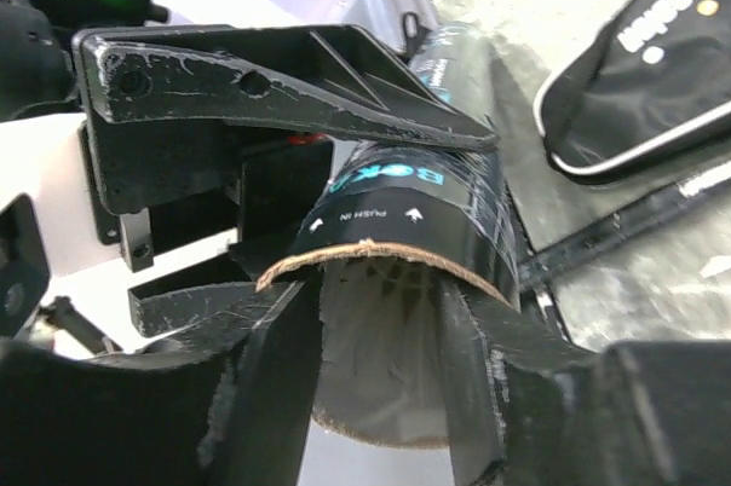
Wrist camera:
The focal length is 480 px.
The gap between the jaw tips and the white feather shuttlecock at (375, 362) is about 0.031 metres.
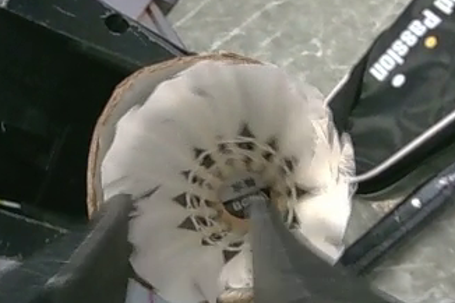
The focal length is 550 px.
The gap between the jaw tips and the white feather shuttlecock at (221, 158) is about 0.016 metres.
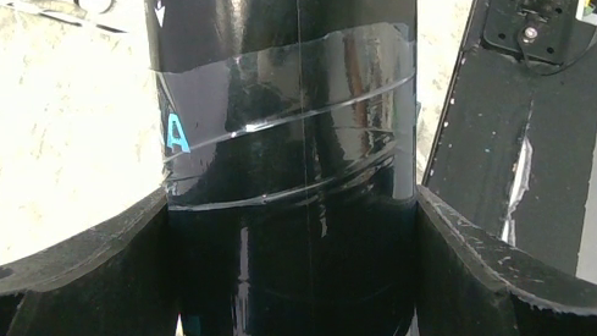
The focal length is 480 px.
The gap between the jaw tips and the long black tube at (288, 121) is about 0.060 metres.
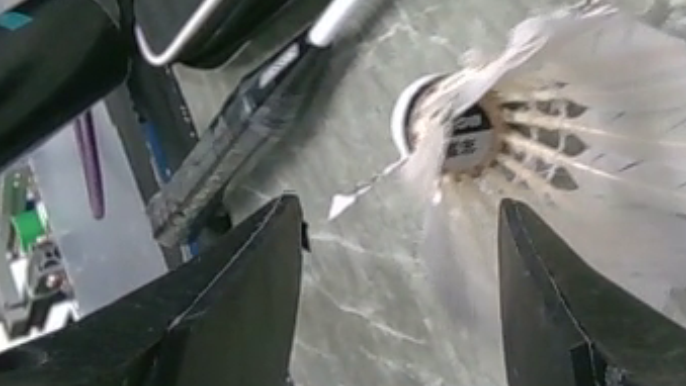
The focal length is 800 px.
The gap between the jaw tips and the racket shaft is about 0.099 metres.
